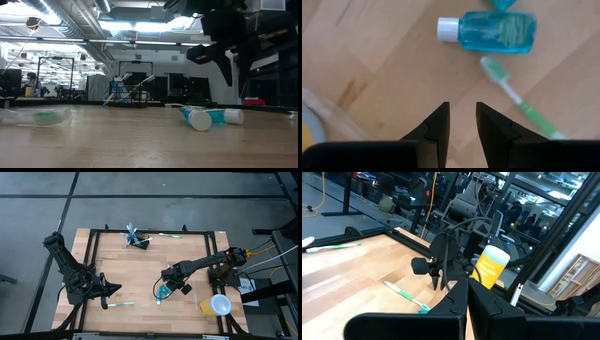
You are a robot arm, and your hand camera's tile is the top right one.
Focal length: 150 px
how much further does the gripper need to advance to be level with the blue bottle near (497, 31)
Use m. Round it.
0.05 meters.
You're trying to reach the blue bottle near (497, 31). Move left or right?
Right.
